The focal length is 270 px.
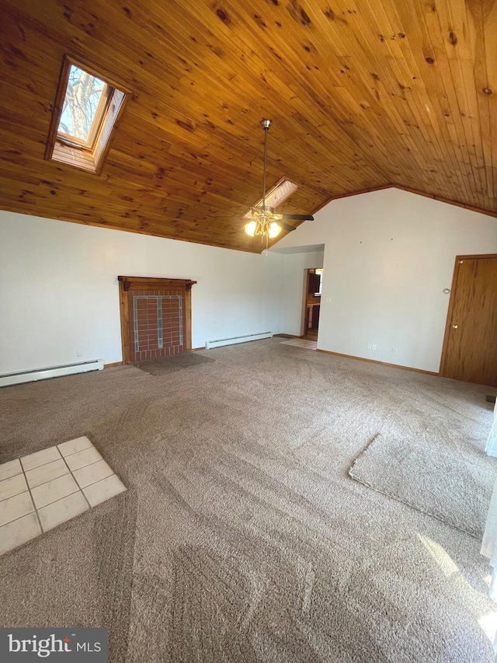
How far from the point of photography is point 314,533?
1647 mm

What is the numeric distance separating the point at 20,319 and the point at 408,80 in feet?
17.0

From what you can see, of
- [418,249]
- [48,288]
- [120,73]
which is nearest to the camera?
[120,73]

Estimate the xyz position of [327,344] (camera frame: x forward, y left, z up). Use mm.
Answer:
(6293, -1850, -310)

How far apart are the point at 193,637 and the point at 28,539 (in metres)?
1.16

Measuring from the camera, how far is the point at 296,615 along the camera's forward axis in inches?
48.1

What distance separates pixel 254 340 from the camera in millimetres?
7516

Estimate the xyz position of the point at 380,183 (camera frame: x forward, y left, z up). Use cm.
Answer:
(500, -247, 277)

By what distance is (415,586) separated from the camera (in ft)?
4.48

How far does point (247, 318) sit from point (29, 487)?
5818 millimetres

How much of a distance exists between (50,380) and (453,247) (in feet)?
22.5

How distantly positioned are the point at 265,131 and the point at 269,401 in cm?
343

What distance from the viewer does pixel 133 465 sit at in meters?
2.25

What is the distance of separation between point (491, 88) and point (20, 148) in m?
4.27

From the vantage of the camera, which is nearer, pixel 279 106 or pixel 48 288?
pixel 279 106

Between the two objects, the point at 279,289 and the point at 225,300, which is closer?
the point at 225,300

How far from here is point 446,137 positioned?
2.53 m

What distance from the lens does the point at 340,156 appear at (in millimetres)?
3998

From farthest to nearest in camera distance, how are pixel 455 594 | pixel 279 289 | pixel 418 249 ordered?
pixel 279 289 > pixel 418 249 > pixel 455 594

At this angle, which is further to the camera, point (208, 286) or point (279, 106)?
point (208, 286)

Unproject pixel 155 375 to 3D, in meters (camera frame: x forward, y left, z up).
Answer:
(4.49, 1.55, -0.73)

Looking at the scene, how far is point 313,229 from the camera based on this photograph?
20.5 feet

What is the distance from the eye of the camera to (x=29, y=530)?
5.41 feet
